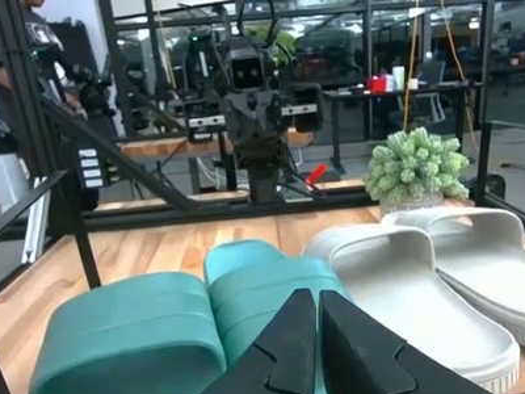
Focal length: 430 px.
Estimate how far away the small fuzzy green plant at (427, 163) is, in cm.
60.6
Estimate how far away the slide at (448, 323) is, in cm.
33.7
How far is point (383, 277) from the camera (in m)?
0.353
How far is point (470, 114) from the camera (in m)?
5.112
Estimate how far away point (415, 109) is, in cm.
516.7
